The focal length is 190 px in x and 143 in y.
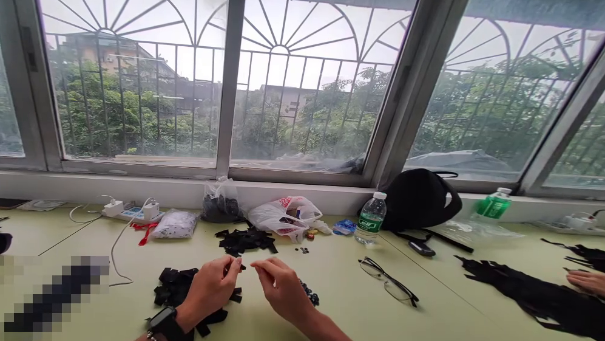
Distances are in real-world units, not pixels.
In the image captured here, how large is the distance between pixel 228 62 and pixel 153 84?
7.111m

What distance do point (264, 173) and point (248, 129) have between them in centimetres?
599.0

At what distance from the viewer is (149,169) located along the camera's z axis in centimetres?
66.0

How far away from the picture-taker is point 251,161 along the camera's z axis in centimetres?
109.1

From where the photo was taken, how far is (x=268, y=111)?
5.904 meters

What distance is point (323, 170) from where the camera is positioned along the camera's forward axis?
102.0cm

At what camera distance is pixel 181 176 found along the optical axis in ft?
2.369

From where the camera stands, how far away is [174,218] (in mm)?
548

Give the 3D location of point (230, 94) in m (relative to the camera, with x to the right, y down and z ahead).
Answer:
(-0.257, -0.368, 0.635)

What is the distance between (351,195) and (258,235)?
53.5 centimetres

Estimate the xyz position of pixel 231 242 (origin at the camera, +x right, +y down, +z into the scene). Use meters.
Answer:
(-0.205, 0.275, 0.531)

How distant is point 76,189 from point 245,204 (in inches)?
47.43

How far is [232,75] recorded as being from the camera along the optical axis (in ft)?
1.995

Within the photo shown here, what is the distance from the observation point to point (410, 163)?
1.293 meters

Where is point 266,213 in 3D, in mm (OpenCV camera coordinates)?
(-126, 197, 667)

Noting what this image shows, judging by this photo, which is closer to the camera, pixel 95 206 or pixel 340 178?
pixel 95 206

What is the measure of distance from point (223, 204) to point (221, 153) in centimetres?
27.2

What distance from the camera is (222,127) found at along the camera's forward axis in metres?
0.672

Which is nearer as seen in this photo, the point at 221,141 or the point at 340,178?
the point at 221,141

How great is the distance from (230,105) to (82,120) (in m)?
6.523
